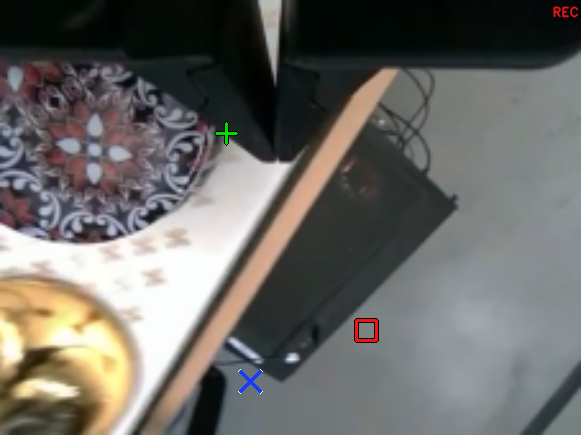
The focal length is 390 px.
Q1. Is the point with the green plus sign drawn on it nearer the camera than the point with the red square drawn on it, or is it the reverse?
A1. the point with the green plus sign drawn on it

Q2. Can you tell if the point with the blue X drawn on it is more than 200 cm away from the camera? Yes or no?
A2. no

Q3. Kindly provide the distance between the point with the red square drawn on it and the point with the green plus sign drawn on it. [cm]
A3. approx. 122.4 cm

